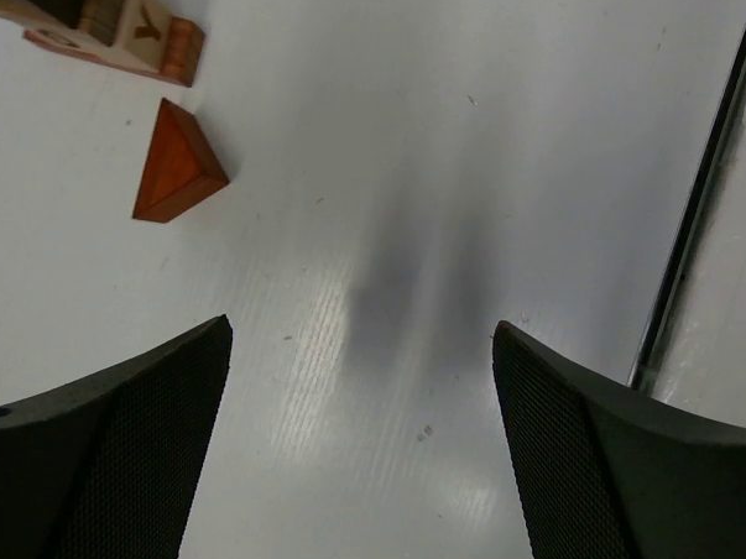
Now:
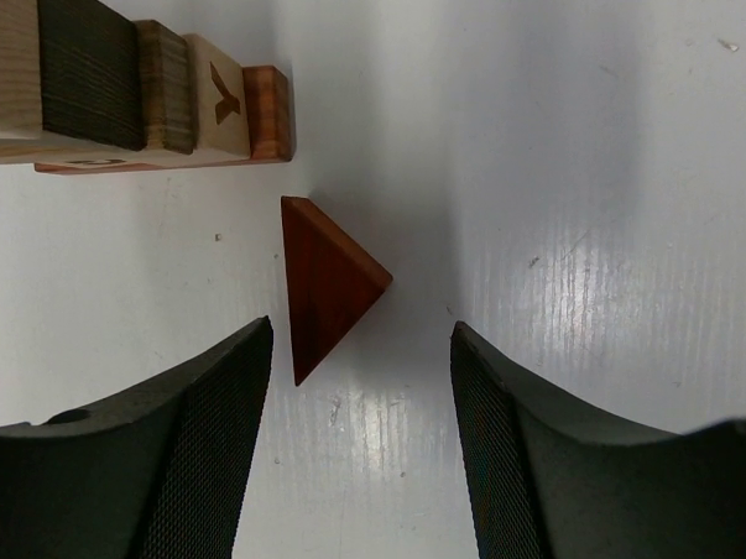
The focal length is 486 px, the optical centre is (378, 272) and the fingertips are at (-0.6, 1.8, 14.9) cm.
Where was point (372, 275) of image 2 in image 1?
[203, 163]
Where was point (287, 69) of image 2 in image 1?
[207, 29]
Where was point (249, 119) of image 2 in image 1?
[166, 49]
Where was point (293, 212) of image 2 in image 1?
[167, 110]
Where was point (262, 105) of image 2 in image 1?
[177, 43]
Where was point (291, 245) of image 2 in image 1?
[158, 130]
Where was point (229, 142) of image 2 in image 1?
[142, 54]
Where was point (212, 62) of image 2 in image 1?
[143, 1]
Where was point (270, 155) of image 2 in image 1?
[174, 76]
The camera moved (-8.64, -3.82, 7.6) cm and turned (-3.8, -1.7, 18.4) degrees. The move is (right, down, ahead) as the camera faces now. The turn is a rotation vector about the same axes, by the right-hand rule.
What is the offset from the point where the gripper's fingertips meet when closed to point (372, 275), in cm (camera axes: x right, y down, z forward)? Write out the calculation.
Same point in image 1: (203, 163)
Lens distortion: small
With the camera's turn undone = (203, 163) rotated by (3.8, 1.7, -18.4) degrees = (186, 190)
Disparity in x = 186 − 372 = -186 px
Pixels from centre = 186 − 378 = -192 px
Depth = (focal length × move right − pixels from centre × move ahead) / disparity = (486 × (-8.64) − (-192) × 7.6) / (-186) = (-4199.04 − (-1459.2)) / (-186) = -2739.84 / (-186) = 14.7 cm
Right of the camera = (x − centre x) × depth / focal length = (372 − 378) × 14.7 / 486 = -0.2 cm
Down from the camera = (y − centre y) × depth / focal length = (275 − 272) × 14.7 / 486 = 0.1 cm
Offset = (right, down, depth) − fingertips = (-0.2, 0.1, 14.7) − (-0.6, 1.8, 14.9) = (0.4, -1.7, -0.2) cm
Between the fingers? maybe
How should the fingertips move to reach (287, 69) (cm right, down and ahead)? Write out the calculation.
Same point in image 1: (207, 29)
Lens distortion: small
With the camera's turn undone = (207, 29) rotated by (3.8, 1.7, -18.4) degrees = (144, 58)
Disparity in x = 144 − 287 = -143 px
Pixels from centre = 144 − 378 = -234 px
Depth = (focal length × move right − pixels from centre × move ahead) / disparity = (486 × (-8.64) − (-234) × 7.6) / (-143) = (-4199.04 − (-1778.4)) / (-143) = -2420.64 / (-143) = 16.9 cm
Right of the camera = (x − centre x) × depth / focal length = (287 − 378) × 16.9 / 486 = -3.2 cm
Down from the camera = (y − centre y) × depth / focal length = (69 − 272) × 16.9 / 486 = -7.1 cm
Offset = (right, down, depth) − fingertips = (-3.2, -7.1, 16.9) − (-0.6, 1.8, 14.9) = (-2.6, -8.9, 2.0) cm
Between the fingers? no
